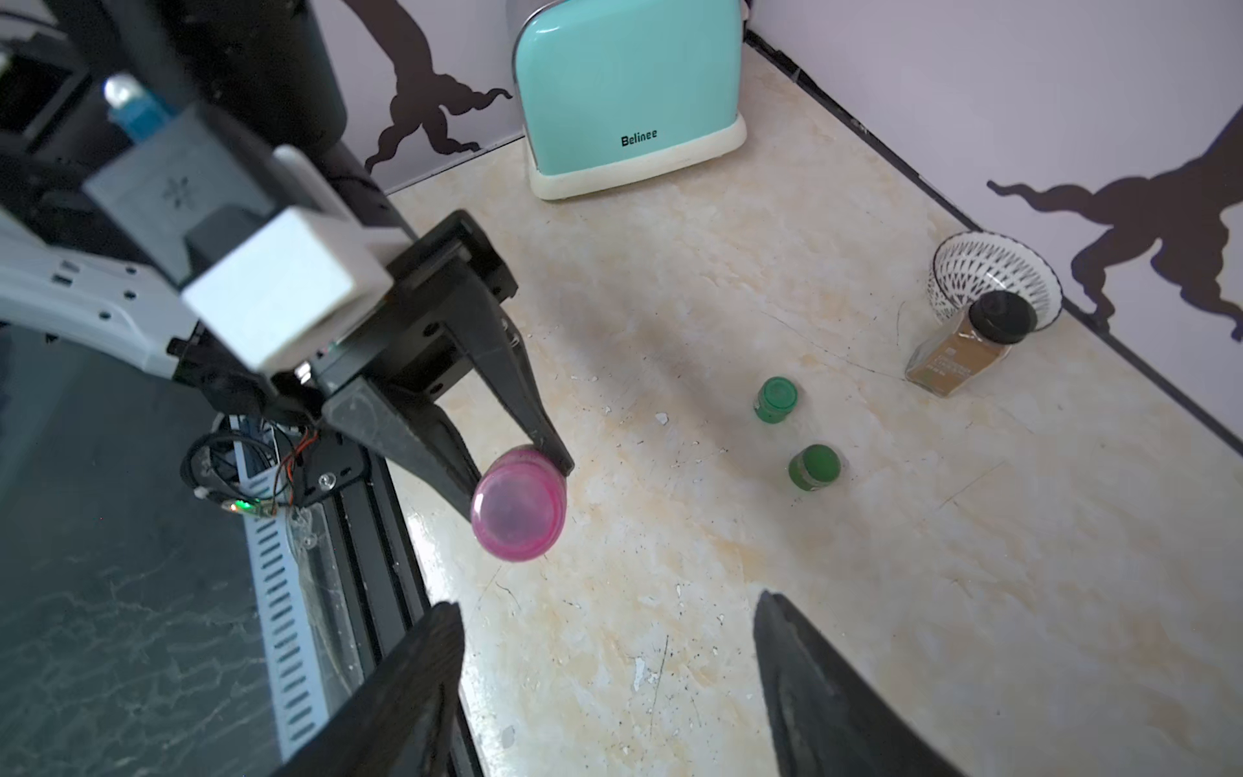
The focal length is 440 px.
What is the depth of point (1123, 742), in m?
0.320
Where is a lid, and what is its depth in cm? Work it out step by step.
Location: (518, 504)
Opposite edges: (485, 473), (555, 542)
Size in the image = √((555 − 485)² + (542 − 473)²) = 98 px
True size ≈ 3.4 cm
Distance = focal length × true size / size in the image = 440 × 3.4 / 98 = 15.3 cm
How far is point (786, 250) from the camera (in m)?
0.523
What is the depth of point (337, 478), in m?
0.420
